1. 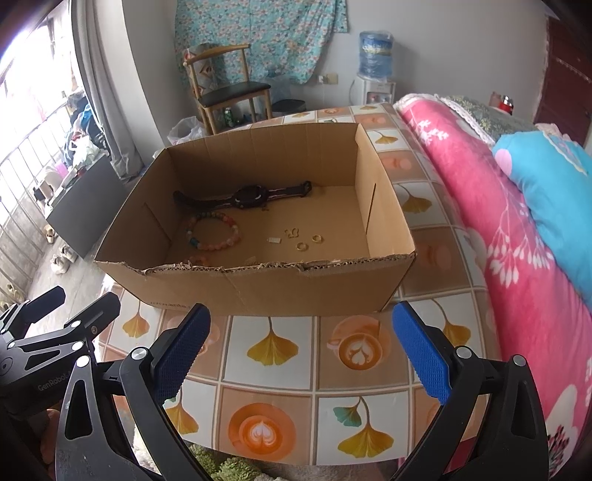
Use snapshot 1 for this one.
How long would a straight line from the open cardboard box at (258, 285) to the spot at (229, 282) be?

23 mm

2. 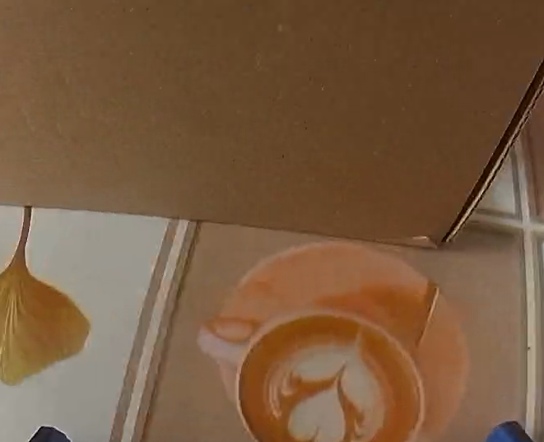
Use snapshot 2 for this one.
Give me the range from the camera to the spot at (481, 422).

108 mm

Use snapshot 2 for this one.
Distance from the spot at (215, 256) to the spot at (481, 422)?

78 mm

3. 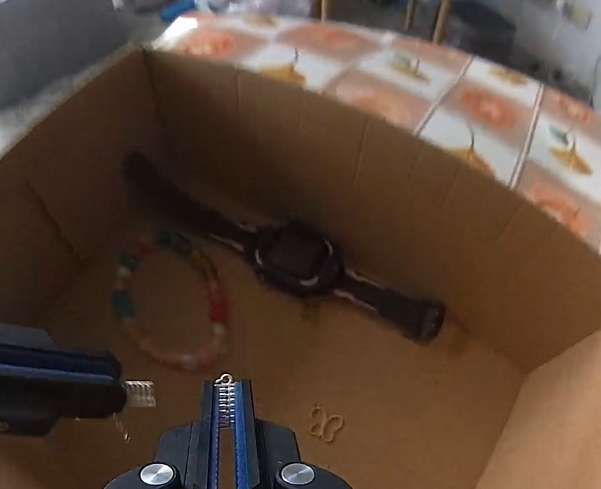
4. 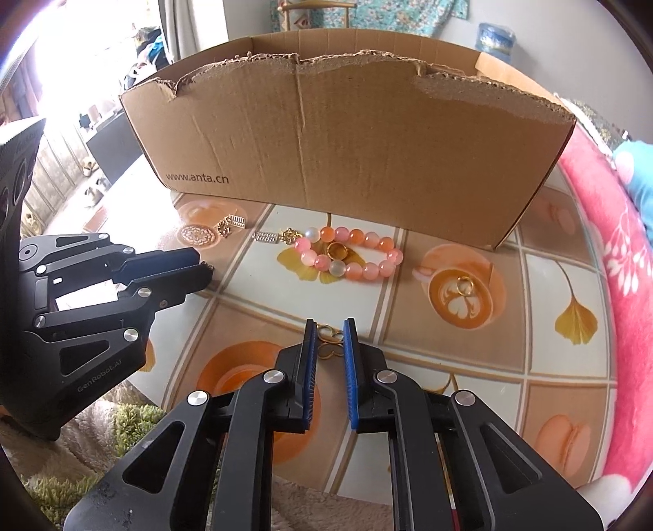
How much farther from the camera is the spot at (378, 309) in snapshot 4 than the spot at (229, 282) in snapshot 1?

32 mm

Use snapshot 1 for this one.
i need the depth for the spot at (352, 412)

182 mm

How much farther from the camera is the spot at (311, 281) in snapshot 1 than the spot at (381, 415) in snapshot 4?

96 mm

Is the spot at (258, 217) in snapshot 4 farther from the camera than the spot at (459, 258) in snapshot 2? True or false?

true

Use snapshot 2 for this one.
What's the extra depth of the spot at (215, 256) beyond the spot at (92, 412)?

23 mm

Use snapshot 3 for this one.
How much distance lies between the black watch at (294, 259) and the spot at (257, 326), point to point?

44 mm

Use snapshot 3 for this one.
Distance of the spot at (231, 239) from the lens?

257 mm

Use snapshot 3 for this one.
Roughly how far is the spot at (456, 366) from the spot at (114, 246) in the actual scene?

232 mm

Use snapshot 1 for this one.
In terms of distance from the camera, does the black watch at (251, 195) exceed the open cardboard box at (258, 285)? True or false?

true

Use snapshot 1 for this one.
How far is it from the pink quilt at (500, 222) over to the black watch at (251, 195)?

402 mm

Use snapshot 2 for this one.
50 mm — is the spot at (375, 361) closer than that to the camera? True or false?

false

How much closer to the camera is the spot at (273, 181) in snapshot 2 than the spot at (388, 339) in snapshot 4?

76 mm

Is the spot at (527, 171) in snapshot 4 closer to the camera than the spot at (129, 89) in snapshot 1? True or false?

true

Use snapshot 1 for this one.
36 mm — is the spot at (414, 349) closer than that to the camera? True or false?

false

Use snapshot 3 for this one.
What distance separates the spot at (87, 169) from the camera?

228 mm

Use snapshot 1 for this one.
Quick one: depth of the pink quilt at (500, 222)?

269 mm

